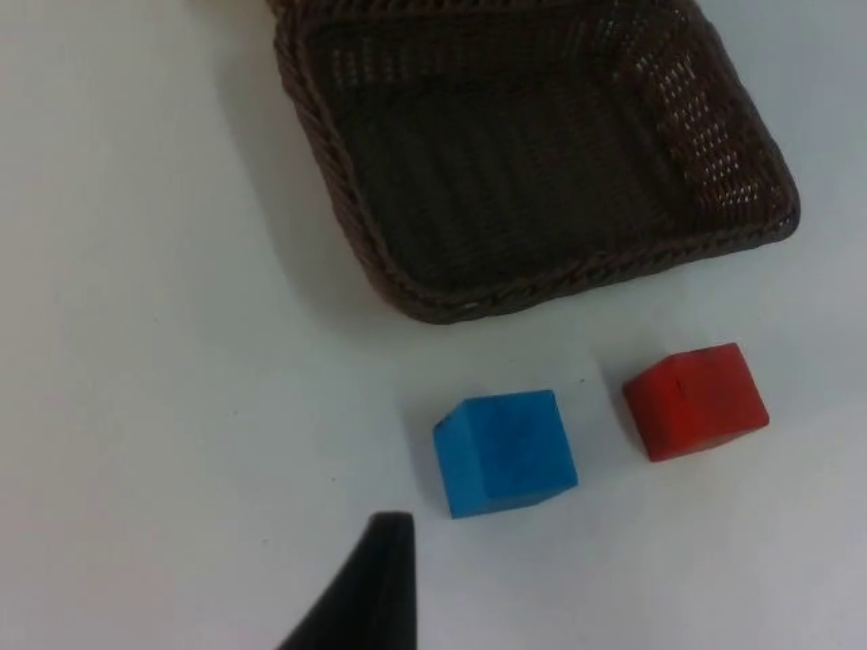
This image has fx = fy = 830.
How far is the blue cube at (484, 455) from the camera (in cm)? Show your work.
Physical span ≈ 6.6 cm
Opposite edges: (440, 466), (566, 436)
Apparent span = √((566 − 440)² + (466 − 436)²) = 130 px
Distance from the camera = focal length × physical span ÷ apparent span = 830 × 6.6 ÷ 130 = 42.1 cm
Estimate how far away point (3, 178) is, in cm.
41.2
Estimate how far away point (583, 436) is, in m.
0.464
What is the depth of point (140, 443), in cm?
38.3
